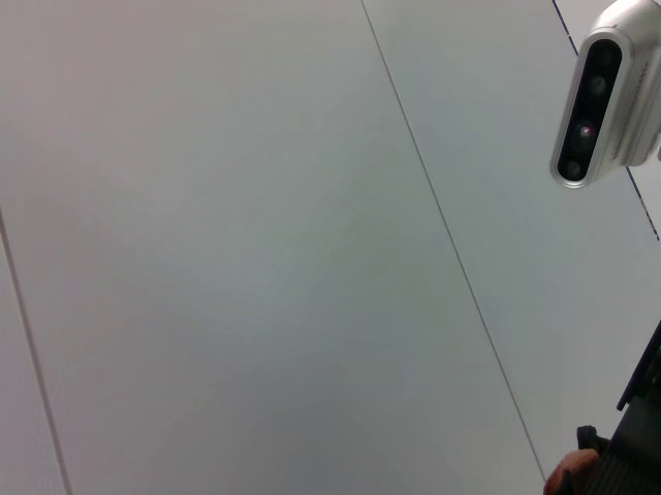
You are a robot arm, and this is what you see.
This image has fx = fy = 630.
Between the grey panelled wall seen at <258, 236> and the point at <541, 449>, which is nearer the lens?
The grey panelled wall seen at <258, 236>.

Tell me the distance between the grey panelled wall seen at <258, 236> and the point at <400, 406>. Roughly is fine.
172 millimetres.

Pick the nearer of the point at <353, 26> and the point at <308, 408>.
The point at <308, 408>.

What's the depth to the point at <112, 363>? Roughly is fine.
390 millimetres.

